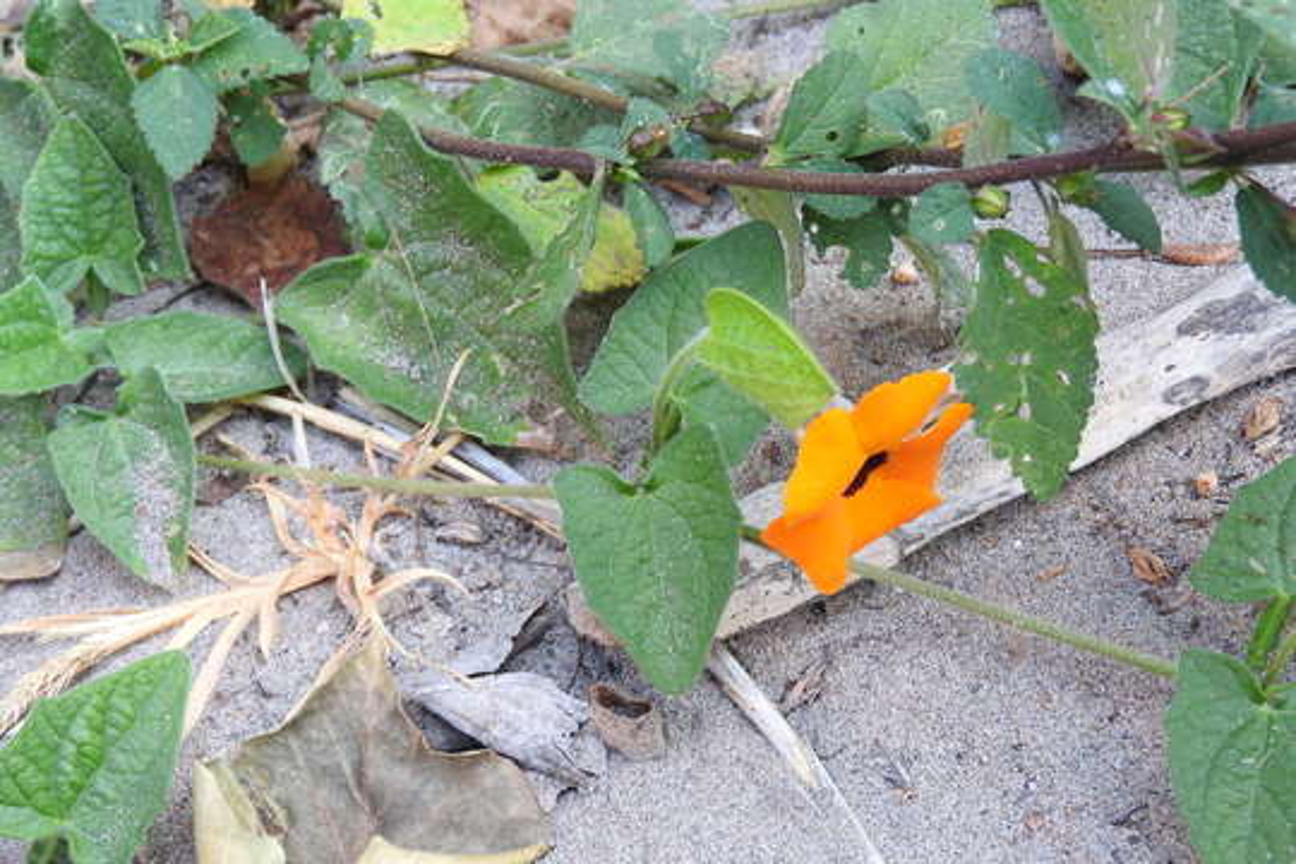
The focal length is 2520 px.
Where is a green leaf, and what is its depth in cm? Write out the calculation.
Pixel: (440, 298)
Endpoints: (366, 159), (574, 411)
Apparent size = √((574 - 366)² + (411 - 159)²) = 327 px
Real size ≈ 7.1 cm
Depth = focal length × real size / apparent size = 2520 × 7.1 / 327 = 54.7 cm
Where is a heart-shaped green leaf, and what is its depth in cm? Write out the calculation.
Pixel: (656, 553)
Endpoints: (663, 447), (668, 692)
Apparent size = √((668 - 663)² + (692 - 447)²) = 245 px
Real size ≈ 4.5 cm
Depth = focal length × real size / apparent size = 2520 × 4.5 / 245 = 46.3 cm
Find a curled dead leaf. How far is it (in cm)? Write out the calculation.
Pixel: (267, 236)
Endpoints: (195, 262), (337, 212)
Apparent size = √((337 - 195)² + (262 - 212)²) = 151 px
Real size ≈ 3.5 cm
Depth = focal length × real size / apparent size = 2520 × 3.5 / 151 = 58.4 cm
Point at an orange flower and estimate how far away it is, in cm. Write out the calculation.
Pixel: (865, 474)
Endpoints: (793, 558), (946, 373)
Apparent size = √((946 - 793)² + (558 - 373)²) = 240 px
Real size ≈ 4.4 cm
Depth = focal length × real size / apparent size = 2520 × 4.4 / 240 = 46.2 cm
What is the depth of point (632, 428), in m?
0.553
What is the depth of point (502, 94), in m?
0.574
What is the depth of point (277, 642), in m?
0.515
